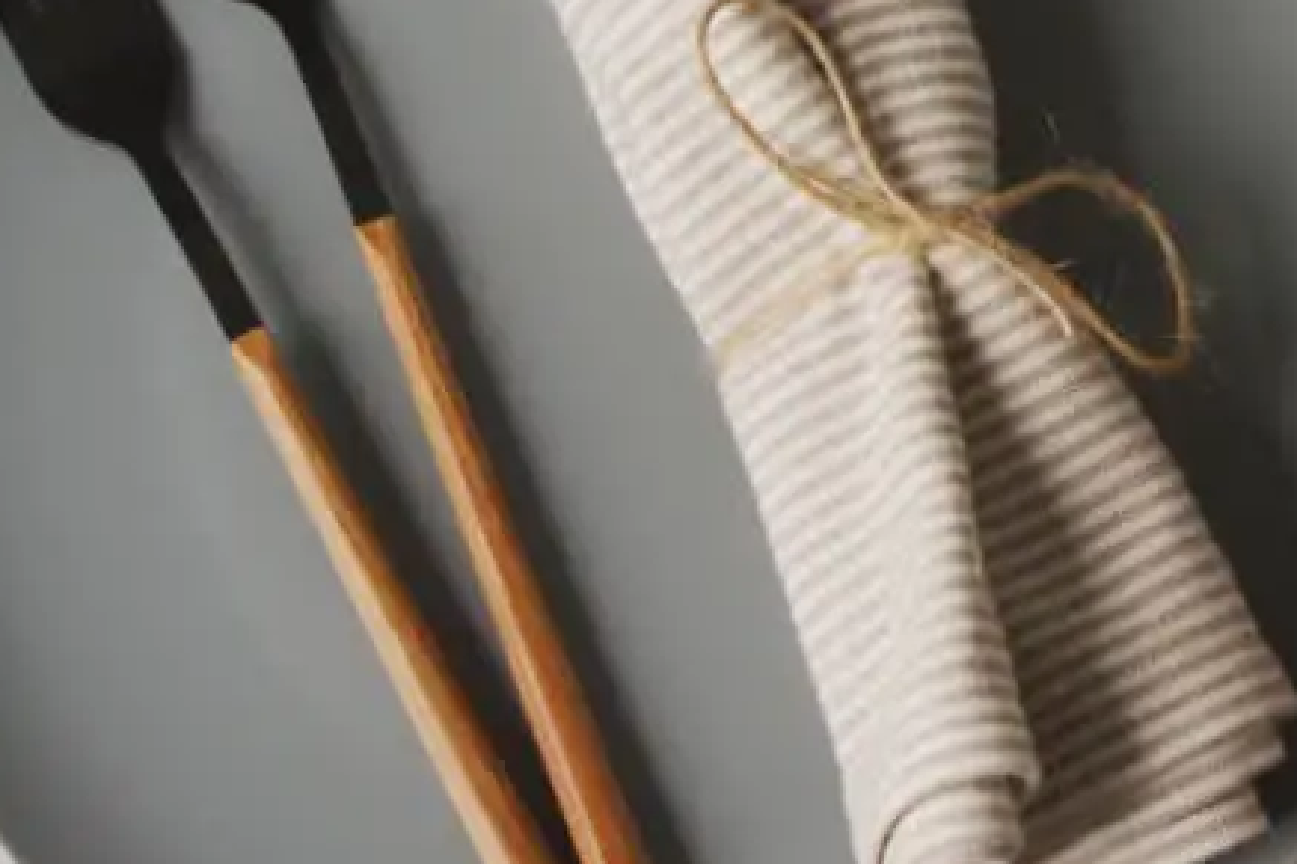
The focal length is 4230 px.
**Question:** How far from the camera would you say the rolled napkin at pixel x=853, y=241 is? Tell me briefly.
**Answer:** Seen from the camera, the rolled napkin at pixel x=853, y=241 lies at a depth of 0.638m.

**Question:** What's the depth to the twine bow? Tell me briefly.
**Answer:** The range from the camera to the twine bow is 0.638m.

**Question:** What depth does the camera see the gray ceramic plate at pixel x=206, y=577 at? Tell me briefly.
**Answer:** The camera sees the gray ceramic plate at pixel x=206, y=577 at a depth of 0.654m.

